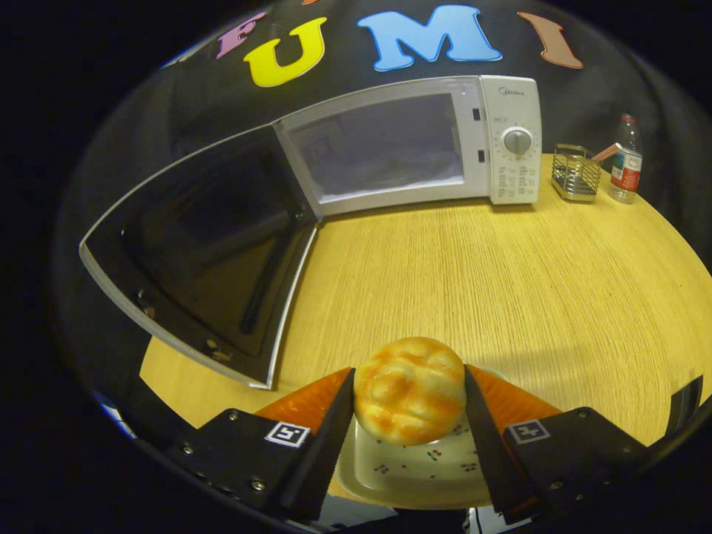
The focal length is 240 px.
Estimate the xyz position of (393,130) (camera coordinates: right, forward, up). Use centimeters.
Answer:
(4.3, 30.5, 23.2)

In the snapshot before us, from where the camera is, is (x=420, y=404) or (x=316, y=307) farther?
(x=316, y=307)

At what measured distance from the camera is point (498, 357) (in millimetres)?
174

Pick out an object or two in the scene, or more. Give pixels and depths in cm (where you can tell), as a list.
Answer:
- small white plate [414,469]
- bun [409,390]: 10.2 cm
- microwave door [199,256]
- wire holder [575,175]
- labelled bottle [626,160]
- bare wooden table [506,282]: 22.6 cm

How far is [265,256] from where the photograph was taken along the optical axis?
0.295 metres

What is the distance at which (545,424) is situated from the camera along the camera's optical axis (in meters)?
0.047

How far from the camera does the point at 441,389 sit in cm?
10.0

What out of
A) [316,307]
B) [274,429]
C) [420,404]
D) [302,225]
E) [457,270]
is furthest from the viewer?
[302,225]

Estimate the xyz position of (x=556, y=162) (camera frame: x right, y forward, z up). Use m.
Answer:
(0.360, 0.300, 0.240)

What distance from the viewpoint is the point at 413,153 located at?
33.1 cm

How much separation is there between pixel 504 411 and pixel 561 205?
39.1cm

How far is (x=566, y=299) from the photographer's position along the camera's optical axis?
0.585 ft

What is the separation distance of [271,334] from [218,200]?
7.00 inches

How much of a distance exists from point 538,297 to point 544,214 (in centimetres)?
18.5

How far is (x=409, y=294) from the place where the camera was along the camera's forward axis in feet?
0.880

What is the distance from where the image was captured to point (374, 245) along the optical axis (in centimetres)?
35.6

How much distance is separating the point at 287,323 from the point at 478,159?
0.367 metres

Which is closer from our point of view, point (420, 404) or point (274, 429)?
point (274, 429)
